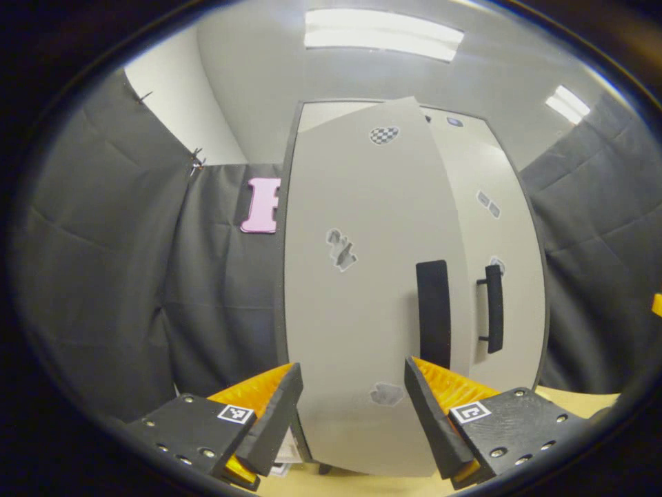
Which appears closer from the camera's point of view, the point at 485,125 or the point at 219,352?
the point at 485,125

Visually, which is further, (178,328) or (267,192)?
(267,192)

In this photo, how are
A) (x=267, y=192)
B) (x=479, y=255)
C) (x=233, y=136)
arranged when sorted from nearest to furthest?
(x=479, y=255)
(x=267, y=192)
(x=233, y=136)

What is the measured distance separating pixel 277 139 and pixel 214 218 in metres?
1.799

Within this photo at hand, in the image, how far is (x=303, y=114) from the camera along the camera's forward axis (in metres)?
0.452

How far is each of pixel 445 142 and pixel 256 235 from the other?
36.05 inches

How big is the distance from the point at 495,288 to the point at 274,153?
291.8cm

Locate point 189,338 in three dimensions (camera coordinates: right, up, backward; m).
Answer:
(-0.648, -0.450, -0.766)

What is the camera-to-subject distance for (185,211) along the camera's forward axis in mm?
968

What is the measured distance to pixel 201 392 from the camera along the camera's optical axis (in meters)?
0.692

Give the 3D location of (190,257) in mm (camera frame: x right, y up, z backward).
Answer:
(-673, -43, -902)

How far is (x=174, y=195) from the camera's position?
0.910 meters

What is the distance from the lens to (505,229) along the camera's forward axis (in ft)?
1.078

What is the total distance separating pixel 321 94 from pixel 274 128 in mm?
746

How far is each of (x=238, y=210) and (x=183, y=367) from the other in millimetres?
945

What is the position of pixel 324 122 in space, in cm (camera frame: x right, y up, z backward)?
(-2.1, 33.5, -44.0)

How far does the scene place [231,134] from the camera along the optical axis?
80.78 inches

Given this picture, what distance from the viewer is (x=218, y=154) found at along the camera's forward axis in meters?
1.847

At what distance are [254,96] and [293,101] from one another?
407 millimetres

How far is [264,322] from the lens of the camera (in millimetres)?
877

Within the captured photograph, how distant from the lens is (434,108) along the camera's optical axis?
0.448m

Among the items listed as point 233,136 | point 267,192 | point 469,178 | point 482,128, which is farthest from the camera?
point 233,136

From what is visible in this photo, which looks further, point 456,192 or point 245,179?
point 245,179
